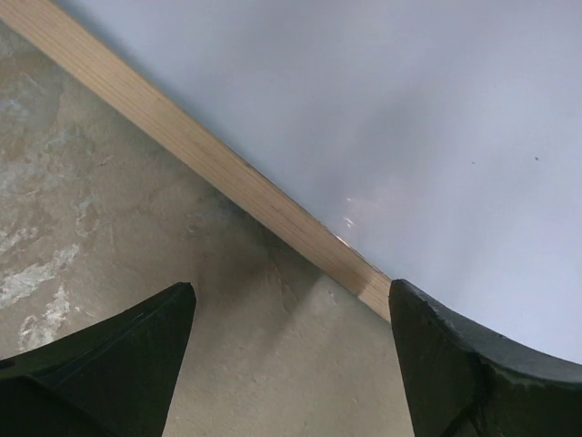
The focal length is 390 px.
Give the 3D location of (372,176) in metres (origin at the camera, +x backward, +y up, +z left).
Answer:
(-0.173, 0.019, -0.037)

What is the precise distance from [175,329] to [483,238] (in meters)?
0.152

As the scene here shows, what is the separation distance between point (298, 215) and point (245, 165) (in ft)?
0.091

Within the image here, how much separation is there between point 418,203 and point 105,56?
13.8 cm

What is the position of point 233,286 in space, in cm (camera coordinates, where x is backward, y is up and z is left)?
(-16.6, -2.9, 2.4)

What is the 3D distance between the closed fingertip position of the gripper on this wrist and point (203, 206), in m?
0.048

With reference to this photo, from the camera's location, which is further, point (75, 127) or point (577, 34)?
point (577, 34)

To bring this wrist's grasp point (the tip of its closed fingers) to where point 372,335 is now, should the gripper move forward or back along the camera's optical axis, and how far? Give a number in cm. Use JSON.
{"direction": "forward", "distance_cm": 3.8}

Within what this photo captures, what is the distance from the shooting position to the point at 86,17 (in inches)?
5.46

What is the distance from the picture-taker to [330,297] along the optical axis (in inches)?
7.00

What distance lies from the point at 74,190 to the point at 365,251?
11.9cm

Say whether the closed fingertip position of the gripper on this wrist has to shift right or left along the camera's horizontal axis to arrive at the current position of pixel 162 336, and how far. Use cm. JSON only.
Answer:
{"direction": "left", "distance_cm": 3.7}

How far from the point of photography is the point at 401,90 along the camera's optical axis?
17.2 centimetres

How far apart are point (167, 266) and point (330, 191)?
0.073 m

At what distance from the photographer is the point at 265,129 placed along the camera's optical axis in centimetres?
15.8

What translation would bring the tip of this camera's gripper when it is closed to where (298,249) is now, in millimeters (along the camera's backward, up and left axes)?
(-4, 14, -3)

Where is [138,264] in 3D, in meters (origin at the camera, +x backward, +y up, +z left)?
(-0.155, -0.018, 0.059)

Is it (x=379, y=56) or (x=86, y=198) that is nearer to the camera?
(x=86, y=198)

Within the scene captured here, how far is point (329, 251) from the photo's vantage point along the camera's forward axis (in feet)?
0.515

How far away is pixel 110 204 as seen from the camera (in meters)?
0.150

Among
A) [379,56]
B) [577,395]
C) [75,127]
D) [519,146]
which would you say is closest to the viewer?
[577,395]

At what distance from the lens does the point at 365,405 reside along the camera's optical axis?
0.624 feet

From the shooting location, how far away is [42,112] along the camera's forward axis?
0.460ft

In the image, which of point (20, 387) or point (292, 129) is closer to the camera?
point (20, 387)

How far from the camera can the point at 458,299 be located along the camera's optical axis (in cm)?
19.3

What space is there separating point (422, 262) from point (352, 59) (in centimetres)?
9.8

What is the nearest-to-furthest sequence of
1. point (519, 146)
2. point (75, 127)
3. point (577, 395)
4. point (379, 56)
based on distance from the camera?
point (577, 395) < point (75, 127) < point (379, 56) < point (519, 146)
